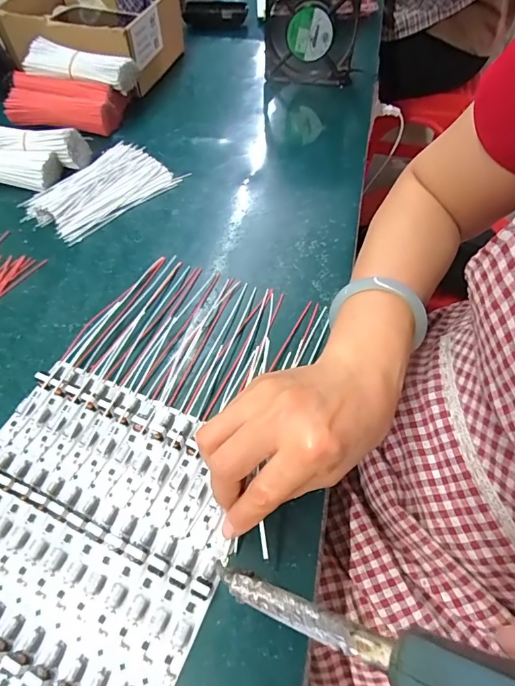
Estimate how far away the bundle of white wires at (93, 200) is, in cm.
47.7
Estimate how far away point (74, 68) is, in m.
0.55
